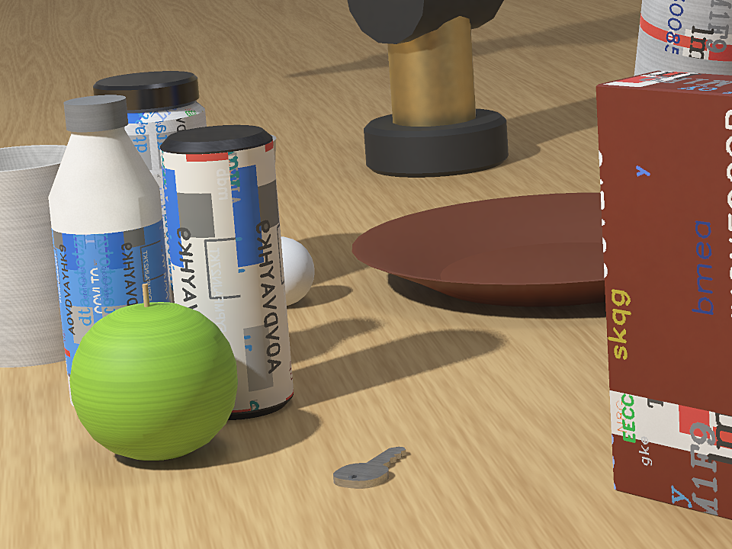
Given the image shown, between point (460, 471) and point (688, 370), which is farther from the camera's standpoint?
point (460, 471)

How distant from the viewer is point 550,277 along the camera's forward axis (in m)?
1.20

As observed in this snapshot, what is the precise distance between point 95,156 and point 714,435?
34.4 centimetres

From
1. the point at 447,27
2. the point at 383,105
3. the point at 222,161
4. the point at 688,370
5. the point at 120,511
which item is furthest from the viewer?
the point at 383,105

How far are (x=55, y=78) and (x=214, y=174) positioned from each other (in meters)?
1.32

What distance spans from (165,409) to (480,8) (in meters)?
0.72

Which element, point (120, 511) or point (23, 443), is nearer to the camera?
point (120, 511)

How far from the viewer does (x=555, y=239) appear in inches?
50.80

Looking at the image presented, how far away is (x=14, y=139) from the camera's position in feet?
6.08

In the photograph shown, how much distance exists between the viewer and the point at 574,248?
126.9 cm

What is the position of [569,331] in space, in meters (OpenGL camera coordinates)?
(0.107, -0.030, -1.100)

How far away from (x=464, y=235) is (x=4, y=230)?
320 millimetres

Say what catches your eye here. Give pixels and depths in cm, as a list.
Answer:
- bottle (104, 220): 99.2 cm
- plate (498, 250): 127.8 cm

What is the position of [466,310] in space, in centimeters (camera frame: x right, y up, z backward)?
(5.6, -2.0, -115.7)

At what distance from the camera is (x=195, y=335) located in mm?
915

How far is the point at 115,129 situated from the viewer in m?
1.00

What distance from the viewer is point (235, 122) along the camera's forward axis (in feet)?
6.11

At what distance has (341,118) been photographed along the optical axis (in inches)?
72.47
